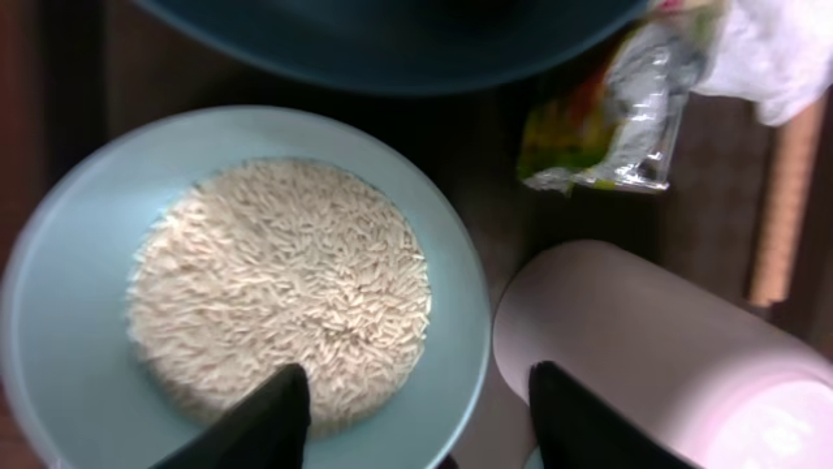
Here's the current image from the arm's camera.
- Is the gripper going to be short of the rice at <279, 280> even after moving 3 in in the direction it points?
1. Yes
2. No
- 2
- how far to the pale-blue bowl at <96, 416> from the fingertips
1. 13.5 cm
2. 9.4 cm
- 2
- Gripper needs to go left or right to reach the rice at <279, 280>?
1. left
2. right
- 1
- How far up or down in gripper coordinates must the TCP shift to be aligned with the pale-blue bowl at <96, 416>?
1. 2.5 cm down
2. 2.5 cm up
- 1
